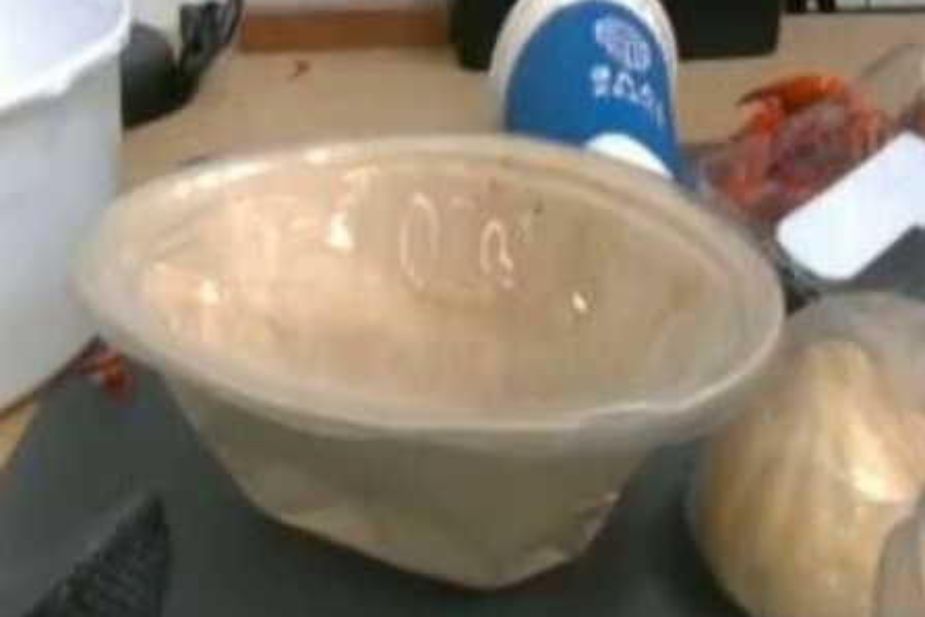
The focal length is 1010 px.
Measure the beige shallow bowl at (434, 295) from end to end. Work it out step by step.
Real size ≈ 13.5 cm
Endpoints: (238, 481), (585, 154)
Apparent size = √((585 − 238)² + (481 − 154)²) = 477 px
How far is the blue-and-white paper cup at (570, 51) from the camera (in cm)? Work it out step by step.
Real size ≈ 7.8 cm
Endpoints: (500, 32), (674, 80)
Apparent size = √((674 − 500)² + (80 − 32)²) = 180 px
Distance = focal length × real size ÷ apparent size = 1010 × 7.8 ÷ 180 = 43.8 cm
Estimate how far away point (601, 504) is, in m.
0.26
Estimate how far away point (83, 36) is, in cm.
43.2
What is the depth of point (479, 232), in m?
0.34
